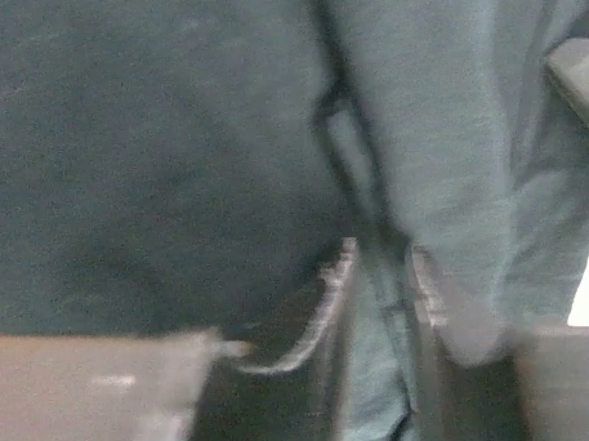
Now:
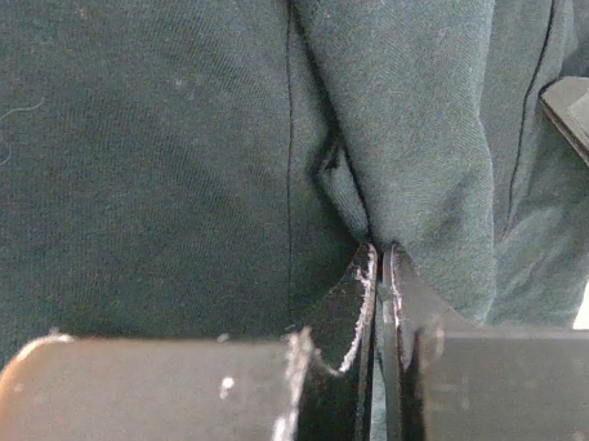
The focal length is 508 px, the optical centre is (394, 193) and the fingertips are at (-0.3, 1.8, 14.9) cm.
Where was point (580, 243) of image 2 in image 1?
[584, 207]
